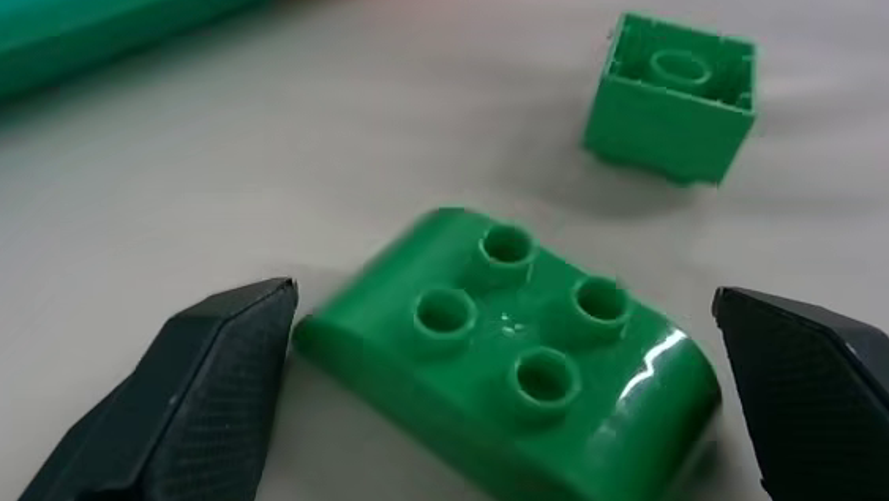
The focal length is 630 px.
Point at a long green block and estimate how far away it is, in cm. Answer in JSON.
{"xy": [512, 361], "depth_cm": 8.9}
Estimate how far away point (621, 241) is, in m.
0.130
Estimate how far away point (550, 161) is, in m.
0.146
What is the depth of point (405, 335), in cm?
9.0
